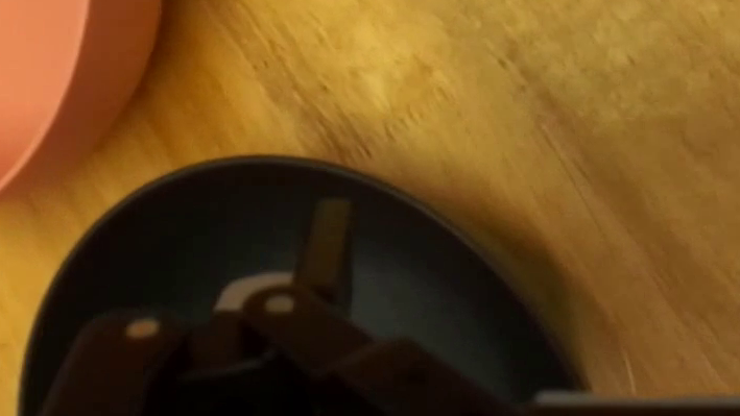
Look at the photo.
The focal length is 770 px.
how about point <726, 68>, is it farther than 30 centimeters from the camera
No
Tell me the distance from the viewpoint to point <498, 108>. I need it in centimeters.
Roughly 23.7 centimeters
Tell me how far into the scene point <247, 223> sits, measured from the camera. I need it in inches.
Roughly 9.9 inches
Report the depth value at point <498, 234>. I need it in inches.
Roughly 9.6 inches
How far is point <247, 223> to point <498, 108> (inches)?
Roughly 3.5 inches
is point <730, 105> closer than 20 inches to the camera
Yes
